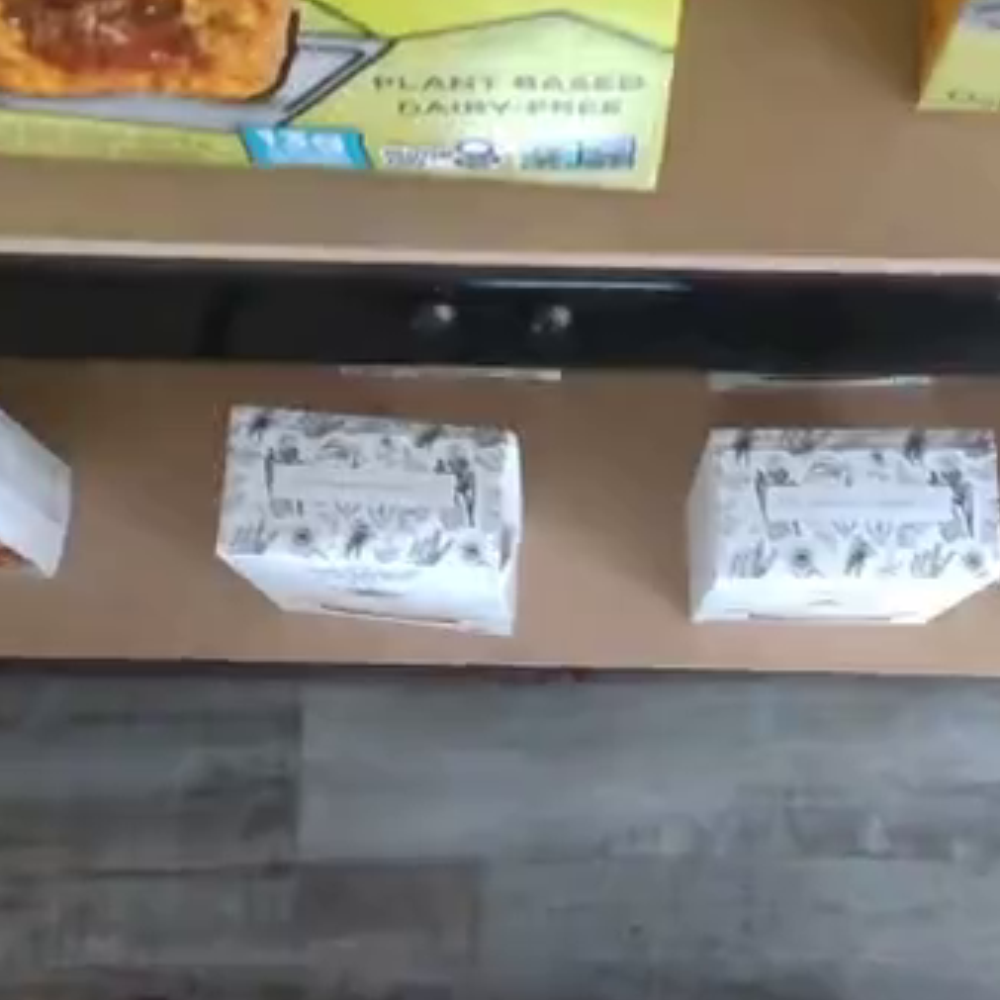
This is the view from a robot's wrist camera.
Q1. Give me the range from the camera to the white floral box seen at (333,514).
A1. 75.5 cm

